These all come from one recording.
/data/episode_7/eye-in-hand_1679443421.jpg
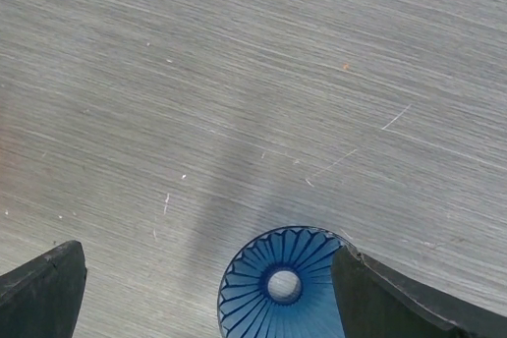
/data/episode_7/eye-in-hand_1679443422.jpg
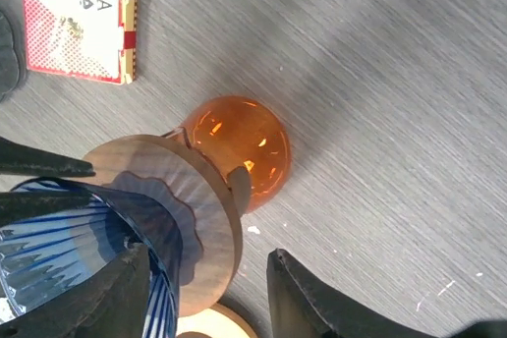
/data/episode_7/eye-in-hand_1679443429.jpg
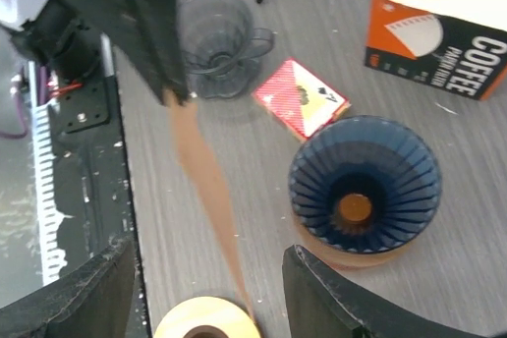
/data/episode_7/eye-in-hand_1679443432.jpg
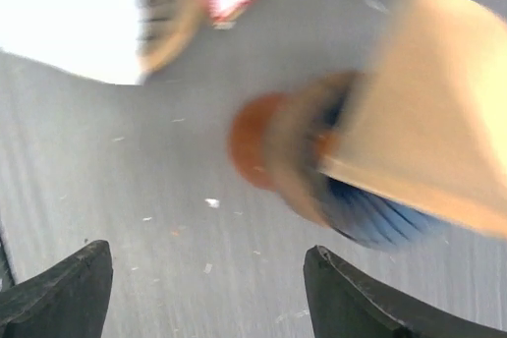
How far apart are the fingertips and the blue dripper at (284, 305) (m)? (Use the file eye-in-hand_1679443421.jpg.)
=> 0.184
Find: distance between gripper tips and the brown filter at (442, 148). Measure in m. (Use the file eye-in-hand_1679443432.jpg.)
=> 0.132
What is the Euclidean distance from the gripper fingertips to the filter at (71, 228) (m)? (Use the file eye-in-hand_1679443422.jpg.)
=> 0.079
